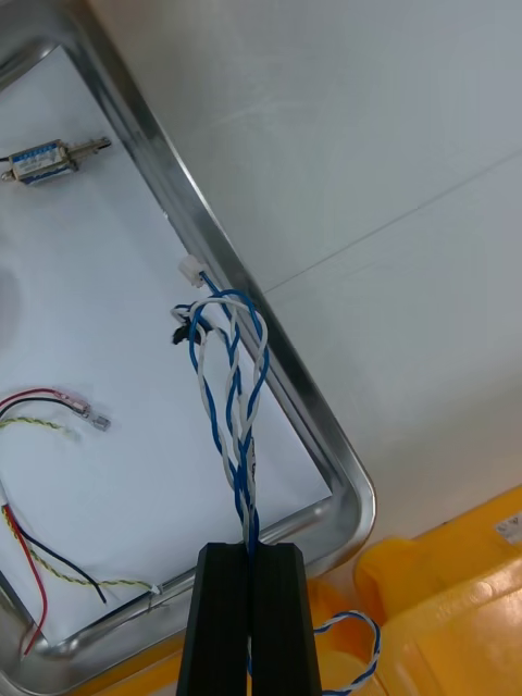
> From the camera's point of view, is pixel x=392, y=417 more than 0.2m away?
yes
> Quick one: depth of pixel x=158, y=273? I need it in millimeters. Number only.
248
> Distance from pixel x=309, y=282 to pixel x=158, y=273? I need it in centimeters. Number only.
8.8
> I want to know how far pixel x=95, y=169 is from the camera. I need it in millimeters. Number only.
240
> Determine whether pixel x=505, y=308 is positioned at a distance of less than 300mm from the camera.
yes
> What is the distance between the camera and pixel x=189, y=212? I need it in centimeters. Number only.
21.9
